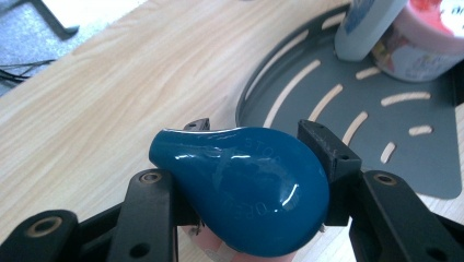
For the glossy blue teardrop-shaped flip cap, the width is 47 mm.
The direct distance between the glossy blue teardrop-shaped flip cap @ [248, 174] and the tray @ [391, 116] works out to 246 mm.
